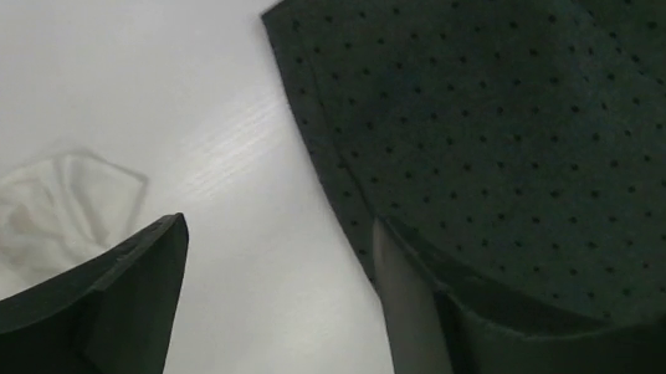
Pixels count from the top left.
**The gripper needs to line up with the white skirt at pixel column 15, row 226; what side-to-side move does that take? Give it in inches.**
From here, 7.2 inches left.

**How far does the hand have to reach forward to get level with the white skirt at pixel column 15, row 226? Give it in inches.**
3.6 inches in the pointing direction.

